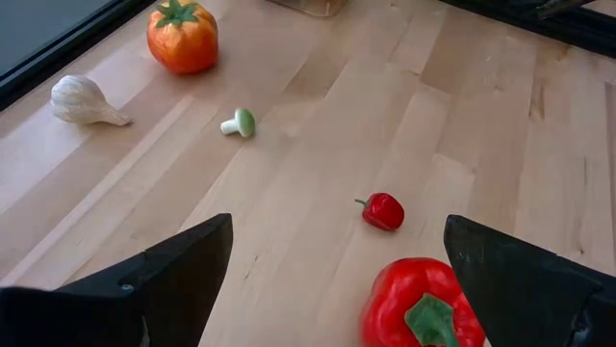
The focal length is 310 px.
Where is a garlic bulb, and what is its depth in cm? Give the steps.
Location: (85, 100)
Edges: (89, 123), (91, 80)
Span in pixels = sqrt((91 - 89)^2 + (123 - 80)^2) = 43 px
Actual span ≈ 4.3 cm
Depth = focal length * actual span / span in pixels = 310 * 4.3 / 43 = 31.0 cm
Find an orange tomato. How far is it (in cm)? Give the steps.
Location: (181, 38)
Edges: (147, 38), (218, 38)
Span in pixels = 218 - 147 = 71 px
Actual span ≈ 7.5 cm
Depth = focal length * actual span / span in pixels = 310 * 7.5 / 71 = 32.7 cm
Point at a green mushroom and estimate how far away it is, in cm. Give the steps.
Location: (238, 123)
Edges: (221, 122), (255, 122)
Span in pixels = 255 - 221 = 34 px
Actual span ≈ 3.7 cm
Depth = focal length * actual span / span in pixels = 310 * 3.7 / 34 = 33.7 cm
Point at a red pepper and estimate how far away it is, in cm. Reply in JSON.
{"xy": [423, 304], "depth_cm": 18.4}
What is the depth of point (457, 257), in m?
0.098
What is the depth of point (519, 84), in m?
0.410
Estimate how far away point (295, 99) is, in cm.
36.4
